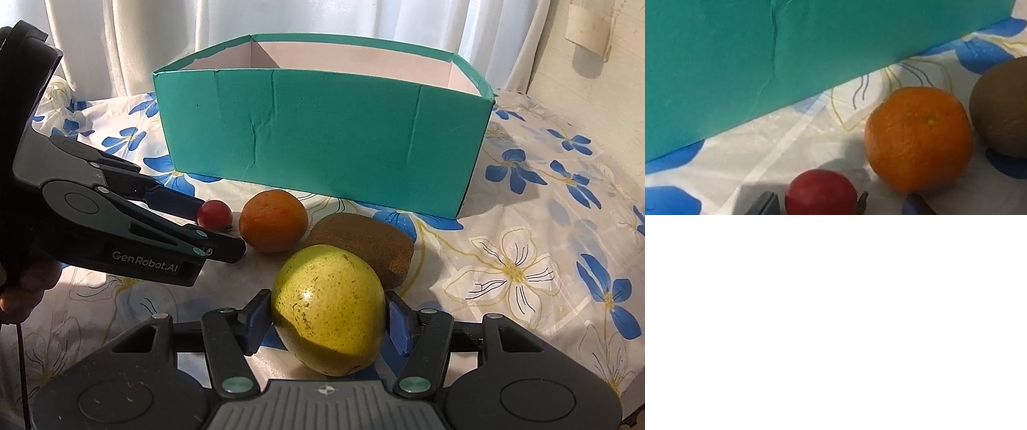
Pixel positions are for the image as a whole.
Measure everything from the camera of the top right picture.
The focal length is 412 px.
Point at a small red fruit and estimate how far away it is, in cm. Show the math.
Location: (822, 202)
Endpoints: (784, 203), (859, 203)
Size in pixels = 859 - 784 = 75 px
Physical size ≈ 2.8 cm
Depth = focal length * physical size / size in pixels = 412 * 2.8 / 75 = 15.4 cm
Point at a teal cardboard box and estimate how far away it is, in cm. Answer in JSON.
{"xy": [756, 5], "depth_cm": 15.2}
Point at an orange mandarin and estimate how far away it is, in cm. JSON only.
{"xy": [919, 138], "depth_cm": 15.3}
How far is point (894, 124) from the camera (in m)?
0.157
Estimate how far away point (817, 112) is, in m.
0.204
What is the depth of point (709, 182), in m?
0.174
